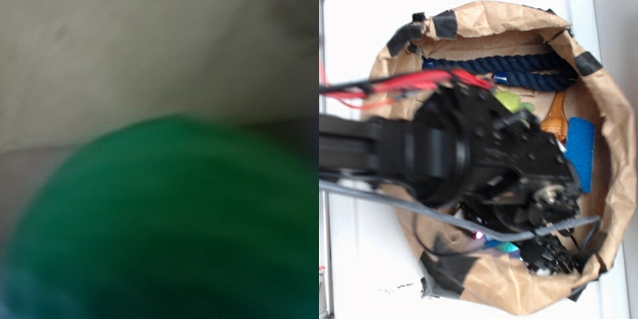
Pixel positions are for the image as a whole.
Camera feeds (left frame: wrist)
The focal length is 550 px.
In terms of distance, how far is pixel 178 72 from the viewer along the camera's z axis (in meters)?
0.07

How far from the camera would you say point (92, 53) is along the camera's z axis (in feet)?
0.24

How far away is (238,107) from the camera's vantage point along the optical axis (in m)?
0.07

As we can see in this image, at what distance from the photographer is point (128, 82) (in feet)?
0.24

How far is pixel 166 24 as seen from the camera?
71mm

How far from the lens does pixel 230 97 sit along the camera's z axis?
0.07m

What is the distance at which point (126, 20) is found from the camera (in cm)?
7.2

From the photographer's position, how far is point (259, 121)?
0.07m
